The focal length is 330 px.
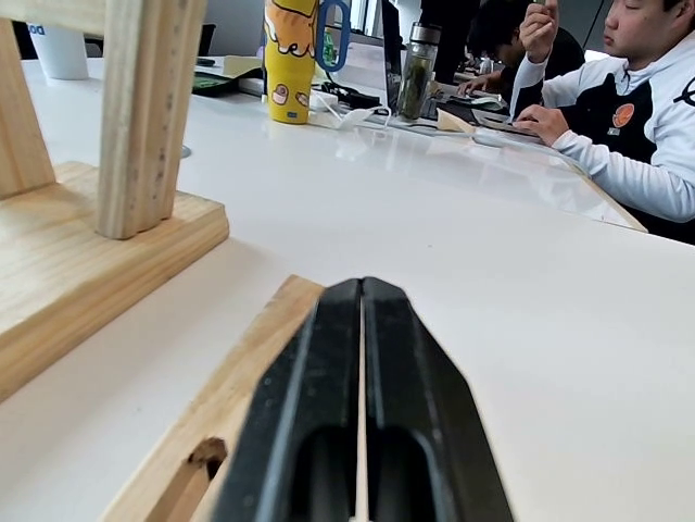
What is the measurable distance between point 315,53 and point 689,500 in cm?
64.2

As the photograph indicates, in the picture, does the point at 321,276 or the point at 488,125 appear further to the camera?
the point at 488,125

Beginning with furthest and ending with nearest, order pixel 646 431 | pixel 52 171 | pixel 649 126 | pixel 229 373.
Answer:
pixel 649 126 > pixel 52 171 > pixel 646 431 > pixel 229 373

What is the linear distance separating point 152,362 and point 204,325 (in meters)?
0.029

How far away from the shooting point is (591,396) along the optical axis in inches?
6.68

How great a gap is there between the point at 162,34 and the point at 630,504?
0.269 m

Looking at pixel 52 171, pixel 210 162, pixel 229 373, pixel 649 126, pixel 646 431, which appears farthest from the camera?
pixel 649 126

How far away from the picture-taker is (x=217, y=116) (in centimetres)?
52.7

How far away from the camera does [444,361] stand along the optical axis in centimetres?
6.8

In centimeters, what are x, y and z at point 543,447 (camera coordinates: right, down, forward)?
(8.1, 7.4, 14.2)

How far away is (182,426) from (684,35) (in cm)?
121.7

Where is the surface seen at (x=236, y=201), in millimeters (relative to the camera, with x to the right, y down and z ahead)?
(-103, -66, 288)

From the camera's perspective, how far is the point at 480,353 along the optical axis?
182mm

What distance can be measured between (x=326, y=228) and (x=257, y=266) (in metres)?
0.077

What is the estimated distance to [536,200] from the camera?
424 millimetres

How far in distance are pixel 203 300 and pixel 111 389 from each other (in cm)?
6.1

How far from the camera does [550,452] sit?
0.140 meters

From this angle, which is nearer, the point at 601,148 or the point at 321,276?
the point at 321,276

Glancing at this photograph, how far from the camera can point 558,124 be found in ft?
2.652

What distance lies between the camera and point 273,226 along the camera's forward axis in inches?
10.33

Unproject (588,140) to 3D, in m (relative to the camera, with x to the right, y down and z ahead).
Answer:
(0.546, -0.317, 0.771)

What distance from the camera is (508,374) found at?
17.3 cm

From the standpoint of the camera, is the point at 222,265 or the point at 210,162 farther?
the point at 210,162
